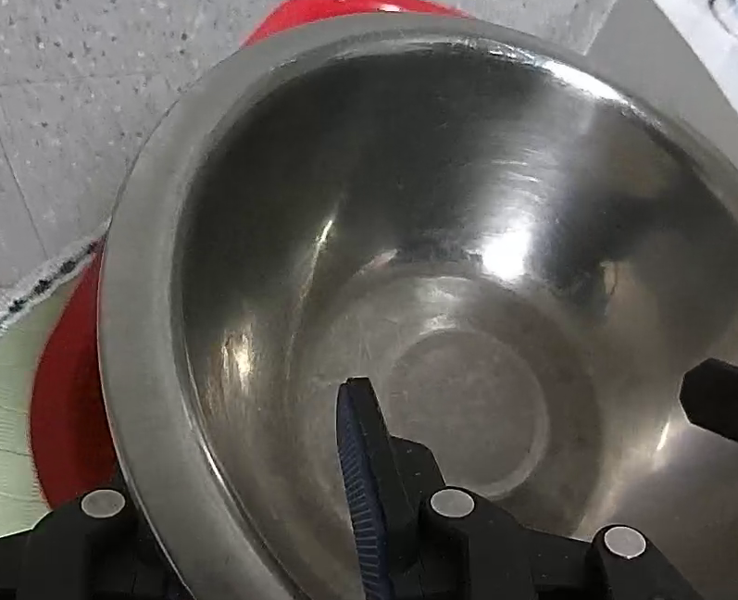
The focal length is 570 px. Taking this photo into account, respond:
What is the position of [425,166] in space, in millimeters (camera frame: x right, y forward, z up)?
(20, 200, 46)

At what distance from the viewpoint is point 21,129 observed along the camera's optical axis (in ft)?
2.53

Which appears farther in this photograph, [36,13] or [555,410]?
[36,13]

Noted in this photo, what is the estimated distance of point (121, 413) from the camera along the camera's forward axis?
0.09 m

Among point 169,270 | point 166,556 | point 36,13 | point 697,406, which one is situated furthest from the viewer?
point 36,13

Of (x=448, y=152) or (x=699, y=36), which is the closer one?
(x=448, y=152)

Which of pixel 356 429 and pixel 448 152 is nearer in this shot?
pixel 356 429

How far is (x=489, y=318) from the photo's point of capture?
216 millimetres

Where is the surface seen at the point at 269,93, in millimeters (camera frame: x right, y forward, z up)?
(-26, 151, 56)

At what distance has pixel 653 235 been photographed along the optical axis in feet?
0.69

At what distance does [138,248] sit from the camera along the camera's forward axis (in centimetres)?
10.6

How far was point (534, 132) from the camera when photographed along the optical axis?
0.683ft

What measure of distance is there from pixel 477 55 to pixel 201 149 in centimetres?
11.2

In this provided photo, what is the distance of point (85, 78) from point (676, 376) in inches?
32.12

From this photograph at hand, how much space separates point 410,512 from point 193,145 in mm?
94

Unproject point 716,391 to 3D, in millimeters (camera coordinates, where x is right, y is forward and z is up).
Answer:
(119, 171, -33)

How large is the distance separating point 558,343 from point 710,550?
0.10 meters

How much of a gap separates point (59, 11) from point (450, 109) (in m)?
0.66

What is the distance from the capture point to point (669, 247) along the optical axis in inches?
8.14

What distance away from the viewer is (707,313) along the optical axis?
0.20 m

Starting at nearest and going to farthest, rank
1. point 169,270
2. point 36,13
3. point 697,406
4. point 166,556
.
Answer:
point 166,556 → point 169,270 → point 697,406 → point 36,13

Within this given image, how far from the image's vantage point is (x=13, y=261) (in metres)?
1.09

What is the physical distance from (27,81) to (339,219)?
75.0cm
